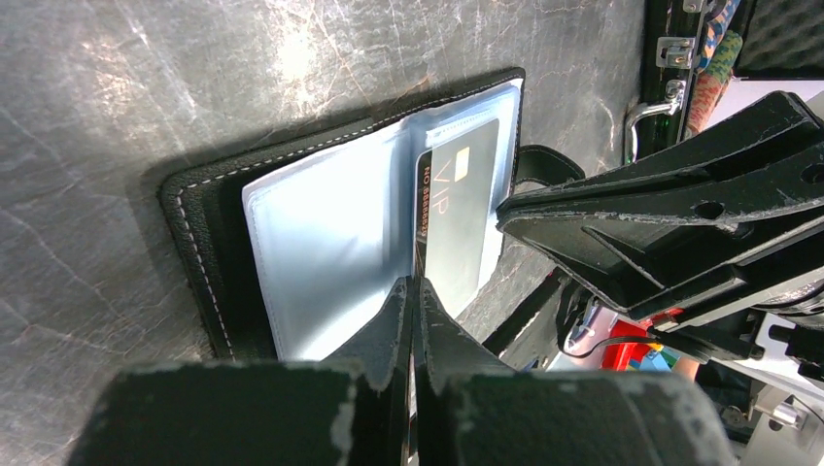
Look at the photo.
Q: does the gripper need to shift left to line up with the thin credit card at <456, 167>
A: no
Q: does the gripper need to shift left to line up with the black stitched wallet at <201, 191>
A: yes
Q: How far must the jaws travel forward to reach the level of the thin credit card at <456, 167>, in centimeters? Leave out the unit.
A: 4
